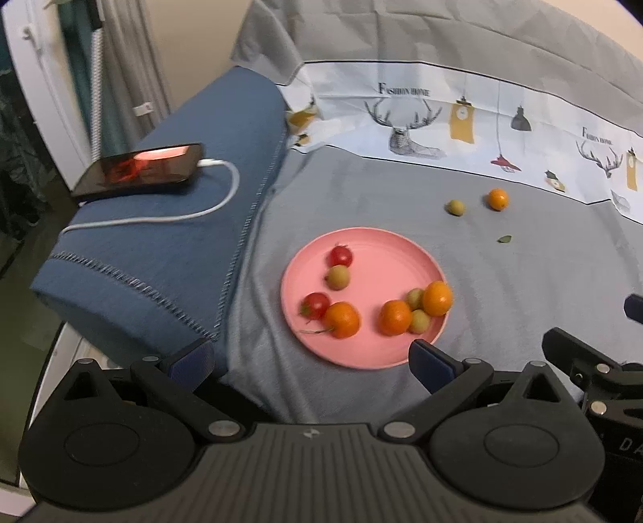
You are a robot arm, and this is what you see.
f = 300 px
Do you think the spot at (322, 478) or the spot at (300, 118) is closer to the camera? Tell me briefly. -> The spot at (322, 478) is nearer.
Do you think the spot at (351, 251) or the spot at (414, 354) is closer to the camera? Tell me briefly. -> The spot at (414, 354) is nearer.
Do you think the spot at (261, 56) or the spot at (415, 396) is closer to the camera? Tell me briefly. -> The spot at (415, 396) is nearer.
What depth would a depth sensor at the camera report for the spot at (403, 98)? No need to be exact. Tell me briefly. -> That's 59 centimeters.
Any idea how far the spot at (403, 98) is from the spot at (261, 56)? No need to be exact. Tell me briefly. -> 34 centimeters
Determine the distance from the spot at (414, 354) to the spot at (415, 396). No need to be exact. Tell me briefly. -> 19 centimeters or so.
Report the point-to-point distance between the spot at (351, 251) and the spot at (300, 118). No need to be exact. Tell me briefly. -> roughly 40 centimeters
